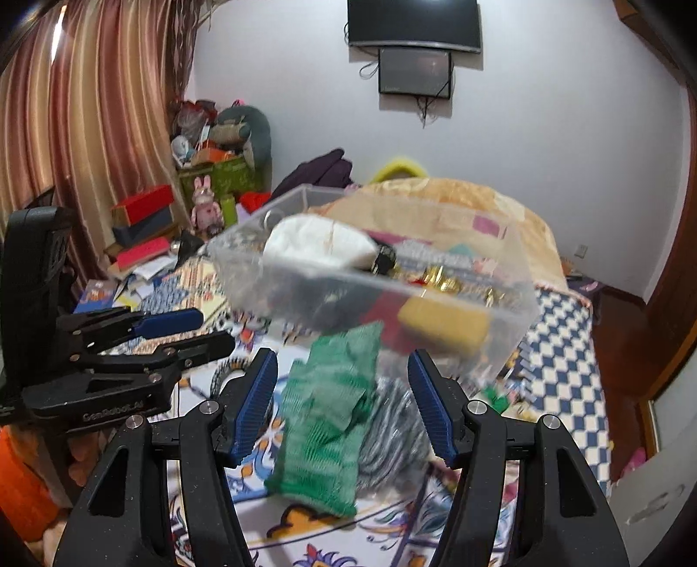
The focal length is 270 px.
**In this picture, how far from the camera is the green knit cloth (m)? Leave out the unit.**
0.122

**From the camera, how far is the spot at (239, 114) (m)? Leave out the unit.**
1.465

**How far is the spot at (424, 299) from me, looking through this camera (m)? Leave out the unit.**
0.153

